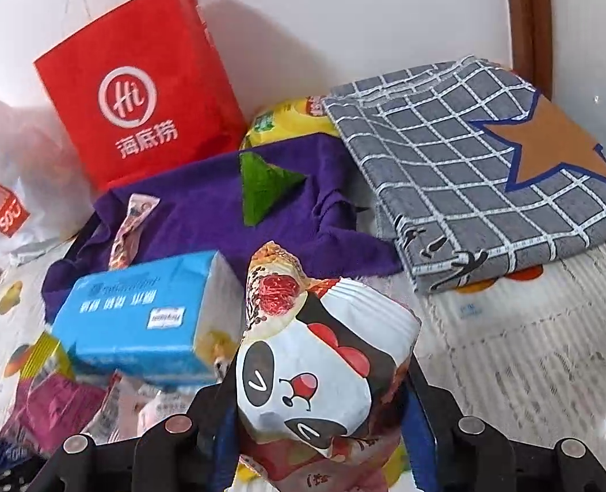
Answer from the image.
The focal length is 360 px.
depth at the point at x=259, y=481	17 cm
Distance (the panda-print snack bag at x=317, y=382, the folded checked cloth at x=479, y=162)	31 cm
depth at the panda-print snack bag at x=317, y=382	8 cm
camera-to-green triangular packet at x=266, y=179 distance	35 cm
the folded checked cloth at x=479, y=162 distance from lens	31 cm
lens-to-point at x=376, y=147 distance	32 cm
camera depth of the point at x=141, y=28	32 cm
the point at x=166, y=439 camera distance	7 cm
